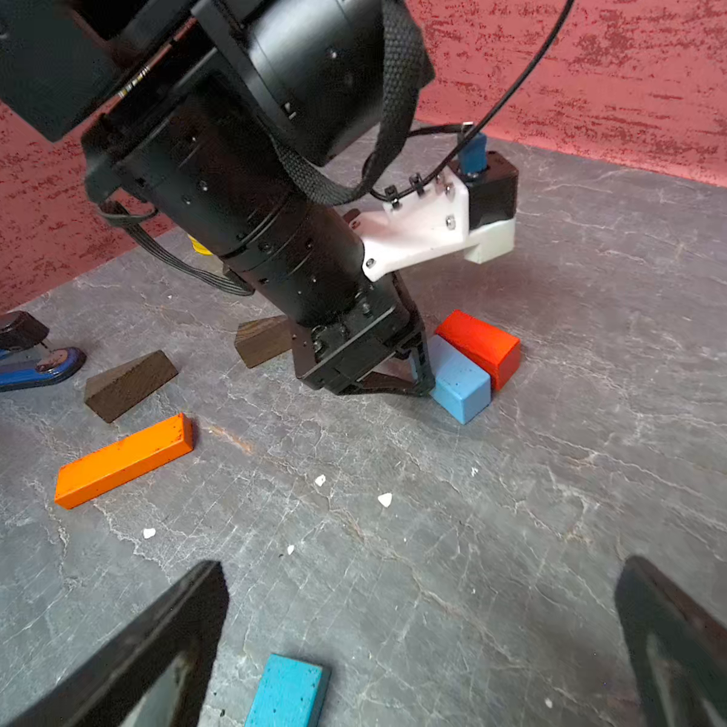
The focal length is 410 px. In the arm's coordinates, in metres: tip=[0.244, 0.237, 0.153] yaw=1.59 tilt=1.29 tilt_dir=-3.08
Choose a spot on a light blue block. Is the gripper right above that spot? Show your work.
Light blue block: pixel (460, 392)
Where the gripper would land: (465, 708)
Gap right in the image: about 0.012 m
Gap up in the image: about 0.152 m
Image right, in the arm's axes = (cos(yaw), sin(yaw)) = (cos(1.59), sin(1.59)) = (-0.019, 1.000)
Image up, in the arm's axes = (-sin(yaw), cos(yaw)) = (-1.000, -0.019)
Move = gap right * image right + gap up * image up = 0.012 * (-0.019, 1.000) + 0.152 * (-1.000, -0.019) = (-0.152, 0.009) m
New position = tip + move = (0.244, 0.237) + (-0.152, 0.009) = (0.092, 0.246) m
Length of the move = sqrt((-0.152)^2 + 0.009^2) = 0.152 m
Lined up (within 0.02 m)? 0.152 >= 0.02, so no
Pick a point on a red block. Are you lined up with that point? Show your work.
Red block: pixel (484, 344)
Where the gripper would land: (465, 708)
Gap right in the image: about 0.033 m
Gap up in the image: about 0.188 m
Image right, in the arm's axes = (cos(yaw), sin(yaw)) = (cos(1.59), sin(1.59)) = (-0.019, 1.000)
Image up, in the arm's axes = (-sin(yaw), cos(yaw)) = (-1.000, -0.019)
Move = gap right * image right + gap up * image up = 0.033 * (-0.019, 1.000) + 0.188 * (-1.000, -0.019) = (-0.189, 0.029) m
New position = tip + move = (0.244, 0.237) + (-0.189, 0.029) = (0.055, 0.266) m
Length of the move = sqrt((-0.189)^2 + 0.029^2) = 0.191 m
Lined up (within 0.02 m)? 0.191 >= 0.02, so no
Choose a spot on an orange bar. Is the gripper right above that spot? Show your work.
Orange bar: pixel (92, 475)
Where the gripper would land: (465, 708)
Gap right in the image: about -0.253 m
Gap up in the image: about 0.121 m
Image right, in the arm's axes = (cos(yaw), sin(yaw)) = (cos(1.59), sin(1.59)) = (-0.019, 1.000)
Image up, in the arm's axes = (-sin(yaw), cos(yaw)) = (-1.000, -0.019)
Move = gap right * image right + gap up * image up = -0.253 * (-0.019, 1.000) + 0.121 * (-1.000, -0.019) = (-0.116, -0.255) m
New position = tip + move = (0.244, 0.237) + (-0.116, -0.255) = (0.128, -0.018) m
Length of the move = sqrt((-0.116)^2 + (-0.255)^2) = 0.280 m
Lined up (within 0.02 m)? 0.280 >= 0.02, so no
